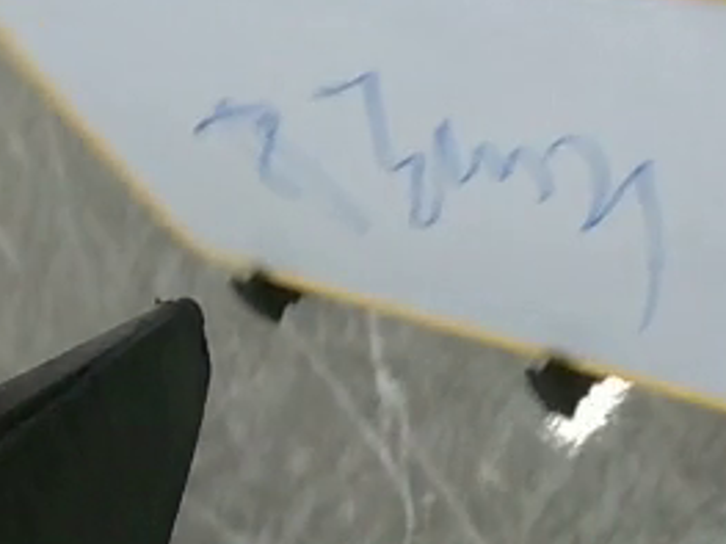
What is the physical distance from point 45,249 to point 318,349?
0.610 feet

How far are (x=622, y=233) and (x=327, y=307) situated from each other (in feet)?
0.741

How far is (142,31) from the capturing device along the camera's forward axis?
338 millimetres

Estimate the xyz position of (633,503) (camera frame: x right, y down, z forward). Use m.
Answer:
(0.111, 0.095, 0.439)

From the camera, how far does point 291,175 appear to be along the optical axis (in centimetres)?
37.9

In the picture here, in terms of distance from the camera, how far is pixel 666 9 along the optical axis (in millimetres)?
212

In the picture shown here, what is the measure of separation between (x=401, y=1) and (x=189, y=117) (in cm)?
13.7

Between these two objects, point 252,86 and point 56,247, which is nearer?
point 252,86

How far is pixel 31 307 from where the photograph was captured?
64.3cm

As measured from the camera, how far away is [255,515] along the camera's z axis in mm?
585

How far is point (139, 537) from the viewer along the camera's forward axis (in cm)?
13.5

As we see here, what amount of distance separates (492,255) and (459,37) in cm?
11.3

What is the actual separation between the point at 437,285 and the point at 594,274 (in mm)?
82

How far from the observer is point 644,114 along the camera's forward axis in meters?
0.248

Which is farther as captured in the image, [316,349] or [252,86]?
[316,349]

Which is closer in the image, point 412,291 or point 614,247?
point 614,247

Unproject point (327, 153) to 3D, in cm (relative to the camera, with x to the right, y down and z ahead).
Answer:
(-1.1, -3.8, 35.2)

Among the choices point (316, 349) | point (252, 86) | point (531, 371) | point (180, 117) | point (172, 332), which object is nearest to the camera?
point (172, 332)

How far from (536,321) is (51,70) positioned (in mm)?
193

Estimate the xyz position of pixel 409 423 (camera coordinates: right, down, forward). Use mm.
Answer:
(22, 68, 499)

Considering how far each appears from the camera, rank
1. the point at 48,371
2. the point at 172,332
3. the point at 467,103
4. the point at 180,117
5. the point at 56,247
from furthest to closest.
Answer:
the point at 56,247, the point at 180,117, the point at 467,103, the point at 172,332, the point at 48,371

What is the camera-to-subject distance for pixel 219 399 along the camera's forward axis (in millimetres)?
573

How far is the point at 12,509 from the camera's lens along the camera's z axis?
0.106m
